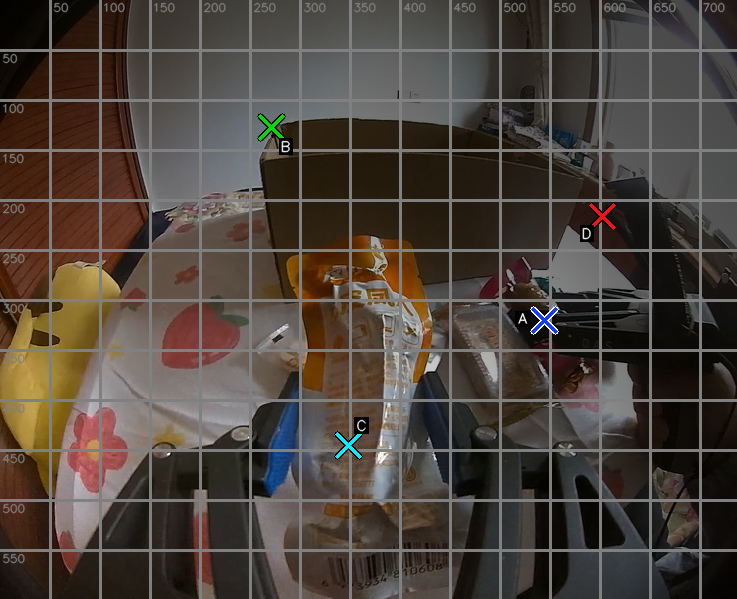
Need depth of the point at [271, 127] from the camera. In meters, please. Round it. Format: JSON {"answer_m": 1.51}
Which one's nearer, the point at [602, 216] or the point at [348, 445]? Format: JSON {"answer": "point at [348, 445]"}
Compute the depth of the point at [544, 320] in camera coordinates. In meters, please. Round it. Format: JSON {"answer_m": 0.17}
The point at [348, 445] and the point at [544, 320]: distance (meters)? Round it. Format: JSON {"answer_m": 0.16}
